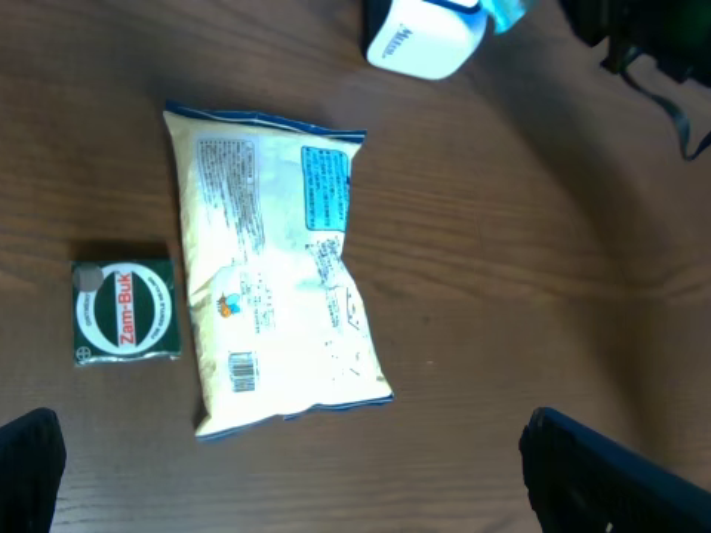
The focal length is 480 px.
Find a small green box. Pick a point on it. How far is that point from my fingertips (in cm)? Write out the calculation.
Where the fingertips would meet: at (283, 437), depth ≈ 9.5 cm
Small green box: at (125, 289), depth ≈ 29.5 cm
Ahead = object depth − fingertip depth = 29.5 − 9.5 = 20.0 cm
Right of the fingertips ≈ -9.9 cm
Down from the fingertips ≈ -2.0 cm
Straight-line distance = √(ahead² + right² + down²) = √(20.0² + (-9.9)² + (-2.0)²) = 22.4 cm
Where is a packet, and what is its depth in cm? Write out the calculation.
Position in the image: (289, 361)
Edges: (263, 114), (294, 413)
Apparent size = √((294 − 263)² + (413 − 114)²) = 301 px
True size ≈ 19.5 cm
Depth = focal length × true size / apparent size = 480 × 19.5 / 301 = 31.1 cm
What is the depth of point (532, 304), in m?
0.438
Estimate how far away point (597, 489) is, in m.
0.074
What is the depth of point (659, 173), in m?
0.532
